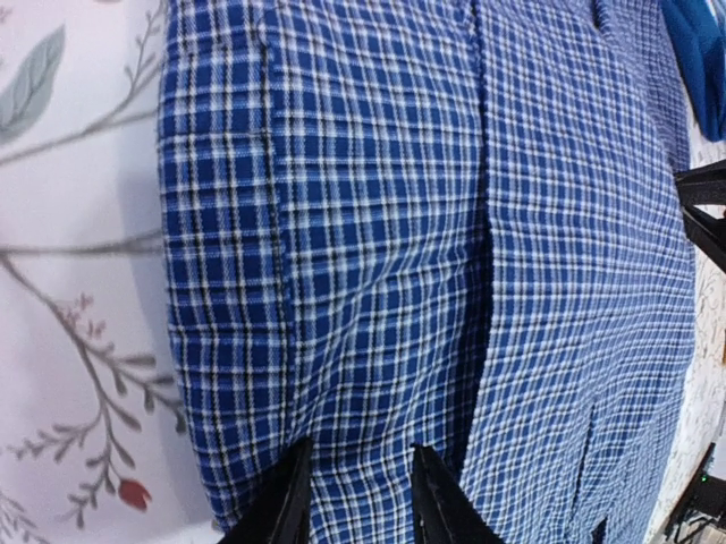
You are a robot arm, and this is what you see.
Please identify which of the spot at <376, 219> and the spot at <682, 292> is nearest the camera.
spot at <376, 219>
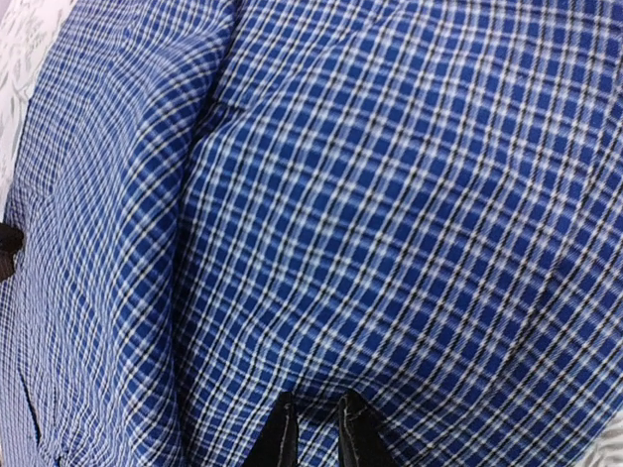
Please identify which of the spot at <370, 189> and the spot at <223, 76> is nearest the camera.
spot at <370, 189>
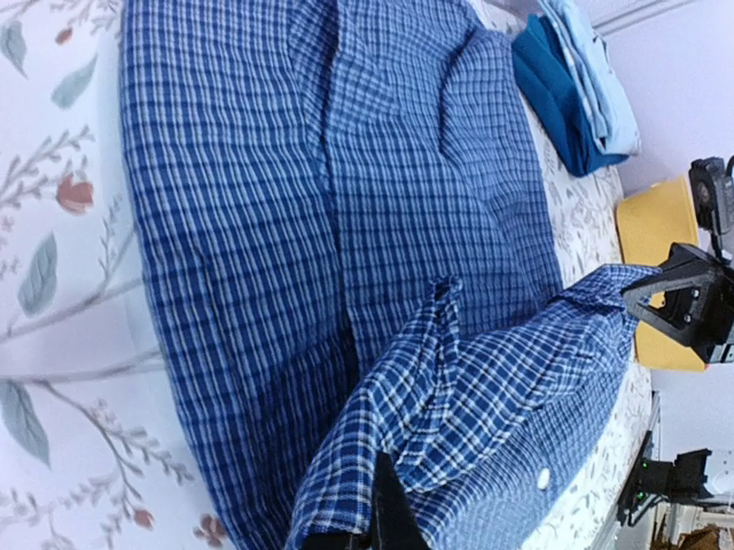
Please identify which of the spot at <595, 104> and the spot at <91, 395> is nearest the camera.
spot at <91, 395>
